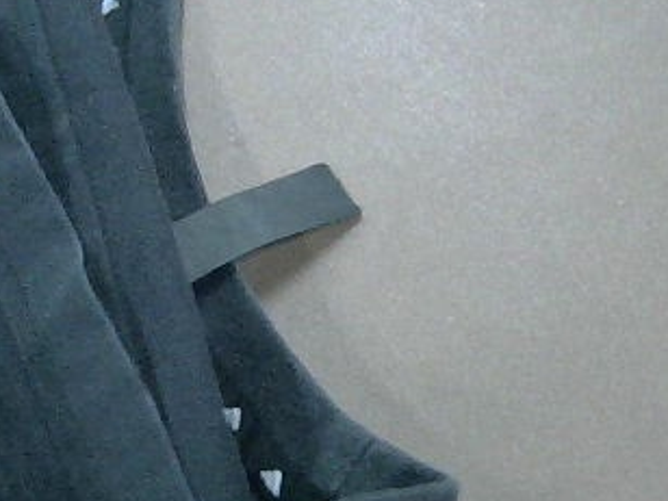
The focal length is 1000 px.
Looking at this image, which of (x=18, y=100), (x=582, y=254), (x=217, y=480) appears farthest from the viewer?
(x=18, y=100)

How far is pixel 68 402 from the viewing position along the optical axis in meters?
0.203

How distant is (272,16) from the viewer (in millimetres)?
257

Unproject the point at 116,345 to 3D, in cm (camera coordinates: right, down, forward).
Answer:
(-4.6, 2.0, 20.6)

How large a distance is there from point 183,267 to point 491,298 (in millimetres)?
67

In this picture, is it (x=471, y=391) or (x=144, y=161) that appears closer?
(x=471, y=391)

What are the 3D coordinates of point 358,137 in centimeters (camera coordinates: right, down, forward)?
(0.5, -2.6, 23.8)

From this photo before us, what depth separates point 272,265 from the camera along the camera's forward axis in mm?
226

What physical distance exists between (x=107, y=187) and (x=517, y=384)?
0.101m

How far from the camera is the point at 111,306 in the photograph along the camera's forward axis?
8.41 inches

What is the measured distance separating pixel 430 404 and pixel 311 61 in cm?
9.1

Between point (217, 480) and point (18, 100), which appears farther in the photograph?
point (18, 100)

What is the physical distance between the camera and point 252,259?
0.745ft

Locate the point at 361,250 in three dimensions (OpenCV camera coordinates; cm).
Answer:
(0.6, 0.0, 22.5)

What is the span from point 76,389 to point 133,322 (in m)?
0.019

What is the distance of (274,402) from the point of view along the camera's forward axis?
0.207 metres

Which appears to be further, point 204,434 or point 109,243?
point 109,243

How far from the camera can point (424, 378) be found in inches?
8.25

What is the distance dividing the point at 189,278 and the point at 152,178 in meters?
0.027

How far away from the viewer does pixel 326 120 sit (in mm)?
241

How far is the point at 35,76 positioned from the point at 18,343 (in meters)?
0.072

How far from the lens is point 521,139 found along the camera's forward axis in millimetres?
232

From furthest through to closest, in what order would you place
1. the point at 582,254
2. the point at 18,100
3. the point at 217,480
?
the point at 18,100 > the point at 582,254 > the point at 217,480
